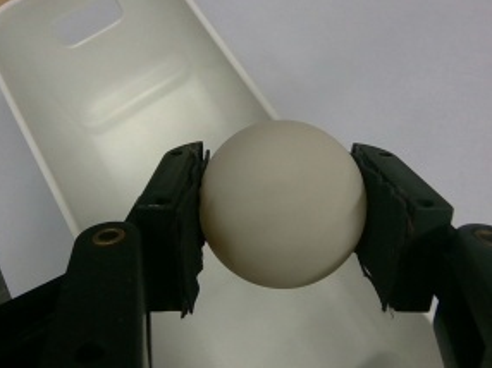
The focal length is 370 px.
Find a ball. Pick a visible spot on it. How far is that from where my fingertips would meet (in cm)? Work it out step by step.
Where the fingertips would meet: at (274, 186), depth: about 11.4 cm
Ball: at (281, 191), depth: about 8.4 cm
Forward = object depth - fingertip depth = 8.4 - 11.4 = -3.0 cm
Right of the fingertips: about -0.1 cm
Down from the fingertips: about -0.1 cm
Straight-line distance = sqrt(forward^2 + right^2 + down^2) = sqrt((-3.0)^2 + (-0.1)^2 + (-0.1)^2) = 3.0 cm
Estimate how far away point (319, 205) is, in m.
0.083
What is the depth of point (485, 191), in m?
0.228
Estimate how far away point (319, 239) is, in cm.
8.2
